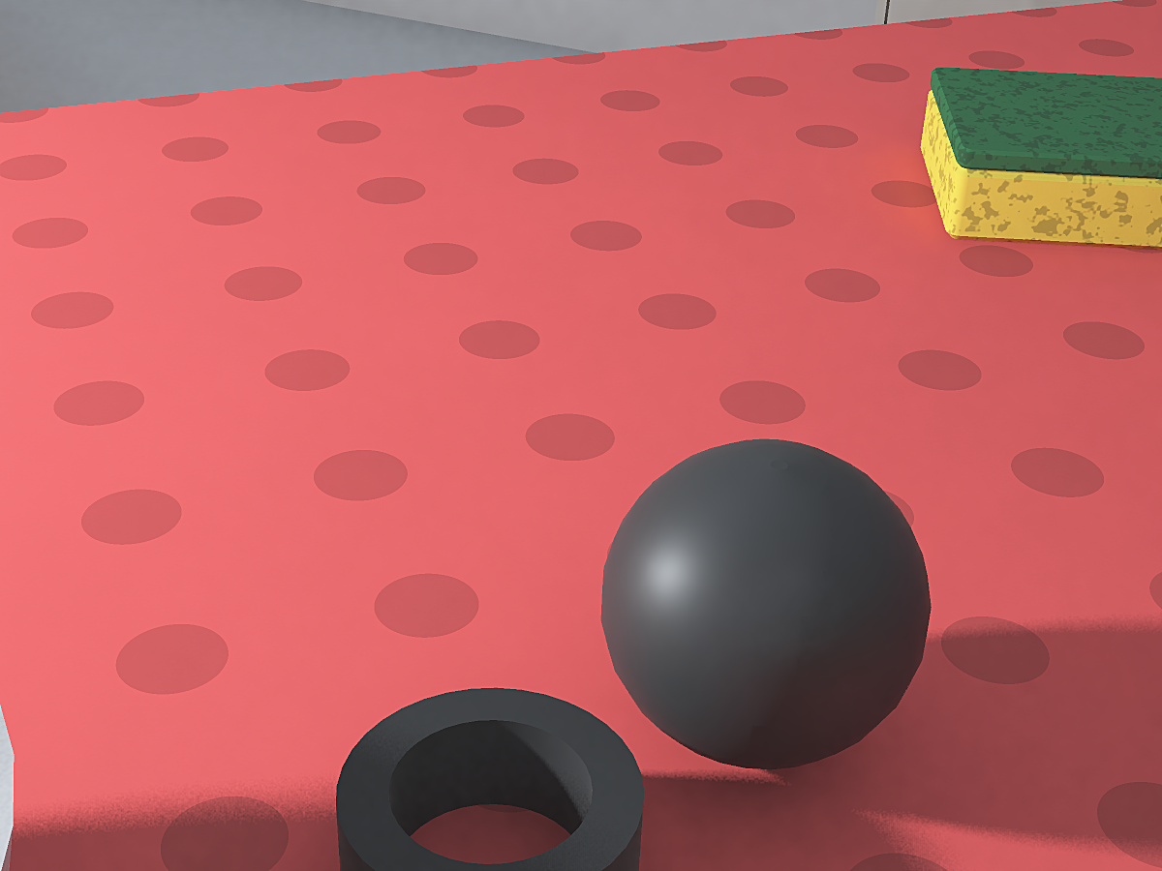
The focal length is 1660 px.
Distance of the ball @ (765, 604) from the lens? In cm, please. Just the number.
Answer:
26.0
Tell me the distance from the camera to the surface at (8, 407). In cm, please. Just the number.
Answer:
39.0
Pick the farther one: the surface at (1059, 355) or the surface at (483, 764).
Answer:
surface at (1059, 355)
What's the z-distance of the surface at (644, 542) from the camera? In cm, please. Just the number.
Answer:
27.3
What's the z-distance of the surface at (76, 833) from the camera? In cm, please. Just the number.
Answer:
27.5
